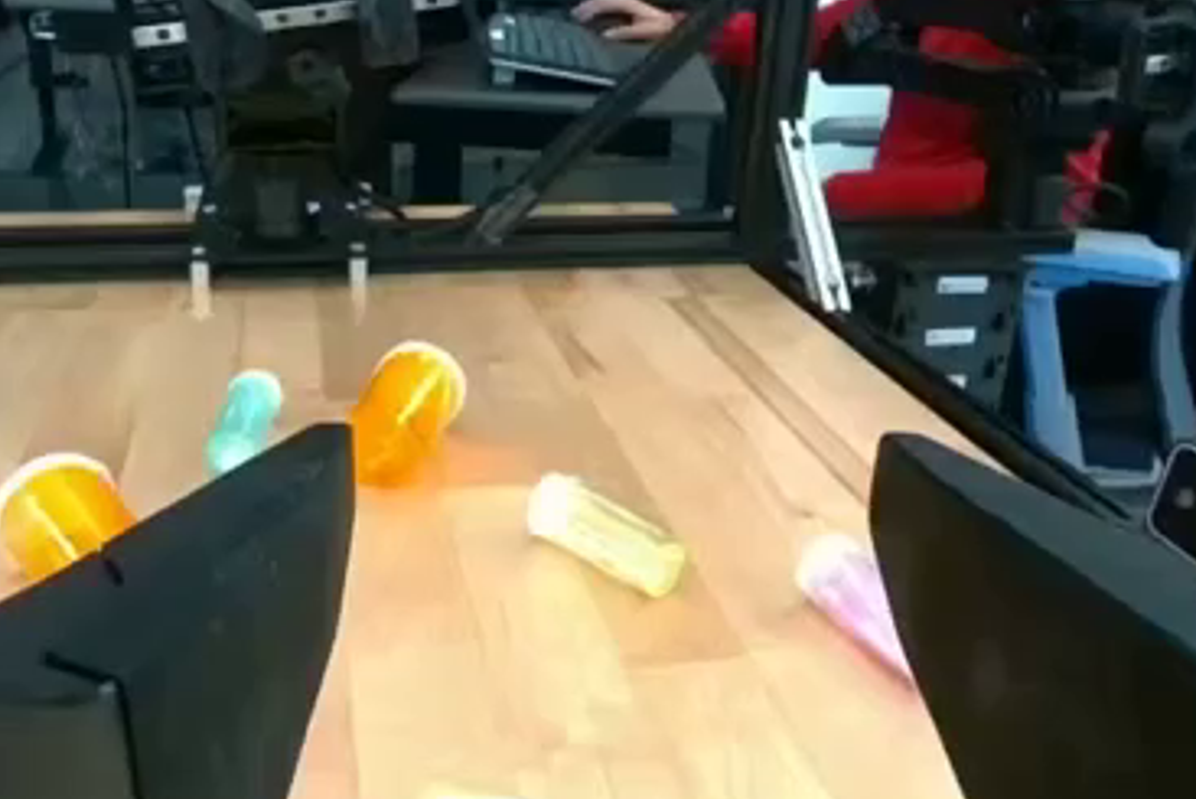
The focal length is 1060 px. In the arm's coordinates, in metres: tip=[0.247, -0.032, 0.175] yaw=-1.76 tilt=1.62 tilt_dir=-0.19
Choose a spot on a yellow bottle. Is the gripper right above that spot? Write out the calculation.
Yellow bottle: at (575, 516)
Going straight down, the gripper lands: below the picture
Gap right in the picture ≈ 0.020 m
Gap up in the picture ≈ 0.304 m
Picture right, in the arm's axes = (cos(yaw), sin(yaw)) = (cos(-1.76), sin(-1.76)) = (-0.188, -0.982)
Picture up, in the arm's axes = (-sin(yaw), cos(yaw)) = (0.982, -0.188)
Move = gap right · picture right + gap up · picture up = 0.020 · (-0.188, -0.982) + 0.304 · (0.982, -0.188) = (0.295, -0.077) m
Goal = tip + move = (0.247, -0.032) + (0.295, -0.077) = (0.542, -0.109) m
Distance to move = √(0.295² + (-0.077)²) = 0.305 m
Lined up (within 0.02 m)? 0.305 ≥ 0.02, so no
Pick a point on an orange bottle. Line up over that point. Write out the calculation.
Orange bottle: at (408, 402)
Going straight down, the gripper lands: below the picture
Gap right in the picture ≈ -0.058 m
Gap up in the picture ≈ 0.368 m
Picture right, in the arm's axes = (cos(yaw), sin(yaw)) = (cos(-1.76), sin(-1.76)) = (-0.188, -0.982)
Picture up, in the arm's axes = (-sin(yaw), cos(yaw)) = (0.982, -0.188)
Move = gap right · picture right + gap up · picture up = -0.058 · (-0.188, -0.982) + 0.368 · (0.982, -0.188) = (0.372, -0.012) m
Goal = tip + move = (0.247, -0.032) + (0.372, -0.012) = (0.619, -0.044) m
Distance to move = √(0.372² + (-0.012)²) = 0.372 m
Already lined up (within 0.02 m)? 0.372 ≥ 0.02, so no
